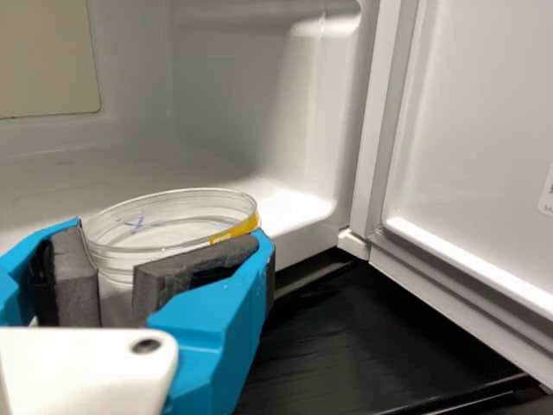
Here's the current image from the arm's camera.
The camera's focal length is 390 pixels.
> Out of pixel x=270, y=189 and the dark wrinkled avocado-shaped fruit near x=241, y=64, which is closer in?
no dark wrinkled avocado-shaped fruit in this image
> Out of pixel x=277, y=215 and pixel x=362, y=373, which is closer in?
pixel x=362, y=373
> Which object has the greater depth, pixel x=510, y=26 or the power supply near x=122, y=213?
not visible
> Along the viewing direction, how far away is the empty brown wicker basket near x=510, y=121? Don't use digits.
not visible
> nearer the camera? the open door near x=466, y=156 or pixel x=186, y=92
the open door near x=466, y=156
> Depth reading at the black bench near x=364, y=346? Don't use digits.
twenty-seven centimetres
